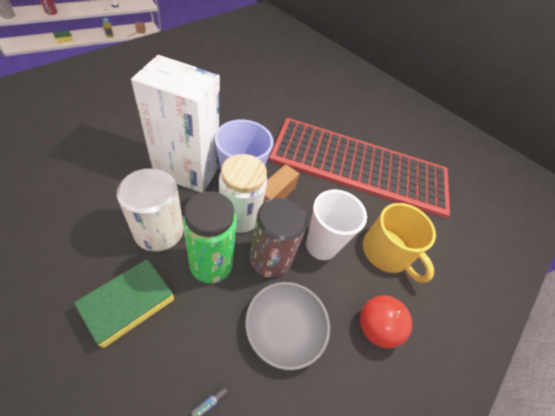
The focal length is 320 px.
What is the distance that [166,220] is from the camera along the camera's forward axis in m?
0.434

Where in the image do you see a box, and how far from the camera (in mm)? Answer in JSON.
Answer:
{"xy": [179, 120], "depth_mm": 444}

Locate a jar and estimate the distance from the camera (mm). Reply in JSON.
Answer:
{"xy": [244, 188], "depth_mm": 434}

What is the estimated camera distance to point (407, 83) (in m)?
0.870

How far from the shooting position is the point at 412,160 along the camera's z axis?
671 mm

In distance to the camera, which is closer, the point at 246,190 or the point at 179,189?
the point at 246,190

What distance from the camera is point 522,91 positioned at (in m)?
0.704

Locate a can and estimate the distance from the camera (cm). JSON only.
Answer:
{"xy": [152, 208], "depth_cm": 40.3}

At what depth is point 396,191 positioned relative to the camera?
61.3cm

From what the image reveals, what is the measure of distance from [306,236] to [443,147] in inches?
16.87

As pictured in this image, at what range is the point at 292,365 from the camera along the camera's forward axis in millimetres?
407

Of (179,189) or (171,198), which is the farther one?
(179,189)

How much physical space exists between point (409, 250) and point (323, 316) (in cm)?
15.8

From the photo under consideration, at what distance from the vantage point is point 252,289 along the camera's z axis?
476mm

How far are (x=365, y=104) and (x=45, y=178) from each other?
68.6 centimetres

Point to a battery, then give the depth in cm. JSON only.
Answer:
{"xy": [210, 402], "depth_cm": 37.8}

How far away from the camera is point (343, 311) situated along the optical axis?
1.566 ft

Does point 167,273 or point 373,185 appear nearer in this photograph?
point 167,273

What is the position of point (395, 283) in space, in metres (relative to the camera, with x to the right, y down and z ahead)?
(0.190, 0.122, 0.517)

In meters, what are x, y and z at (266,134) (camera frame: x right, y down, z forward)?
(-0.018, -0.122, 0.533)

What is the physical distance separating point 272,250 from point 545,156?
0.722m
